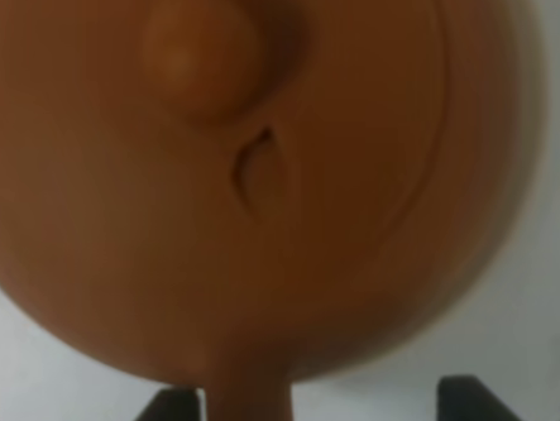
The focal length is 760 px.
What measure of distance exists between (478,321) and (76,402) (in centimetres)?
8.9

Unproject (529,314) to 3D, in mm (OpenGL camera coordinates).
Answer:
(52, -22, -160)

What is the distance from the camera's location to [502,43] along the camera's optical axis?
0.154m

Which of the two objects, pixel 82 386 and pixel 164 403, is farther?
pixel 82 386

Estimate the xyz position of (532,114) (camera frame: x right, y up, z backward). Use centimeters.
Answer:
(5.2, 2.0, -15.7)

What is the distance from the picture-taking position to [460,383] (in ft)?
0.366

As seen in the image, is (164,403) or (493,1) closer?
(164,403)

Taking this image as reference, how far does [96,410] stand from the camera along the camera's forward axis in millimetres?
167

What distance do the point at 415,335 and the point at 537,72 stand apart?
5.9 centimetres

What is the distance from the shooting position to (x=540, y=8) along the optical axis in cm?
15.6

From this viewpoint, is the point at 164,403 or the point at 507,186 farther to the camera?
the point at 507,186

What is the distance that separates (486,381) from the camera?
16.2 centimetres

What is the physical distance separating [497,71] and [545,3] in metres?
0.018

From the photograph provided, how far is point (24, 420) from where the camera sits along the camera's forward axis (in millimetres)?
168

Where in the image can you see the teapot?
(220, 134)

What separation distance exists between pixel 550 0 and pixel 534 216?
4.4cm

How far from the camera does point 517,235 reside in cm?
15.9

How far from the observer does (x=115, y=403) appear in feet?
0.548
